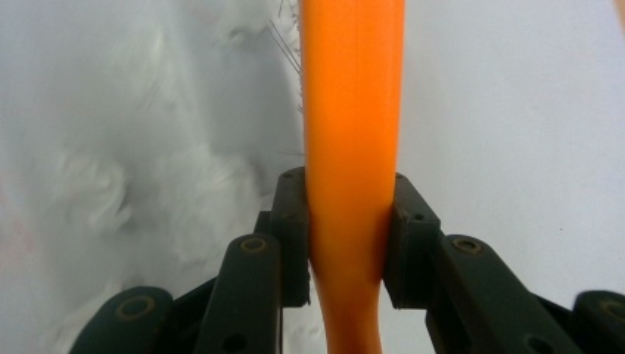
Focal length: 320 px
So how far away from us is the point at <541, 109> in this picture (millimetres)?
209 millimetres from the camera.
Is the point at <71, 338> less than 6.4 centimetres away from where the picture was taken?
No
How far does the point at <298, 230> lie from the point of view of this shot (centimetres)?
The point at <298, 230> sits about 7.6 centimetres away.
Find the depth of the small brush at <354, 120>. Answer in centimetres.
Around 7.5 centimetres.
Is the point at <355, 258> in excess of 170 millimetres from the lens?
No
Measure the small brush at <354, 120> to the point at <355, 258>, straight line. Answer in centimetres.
Somewhere around 3.7 centimetres.
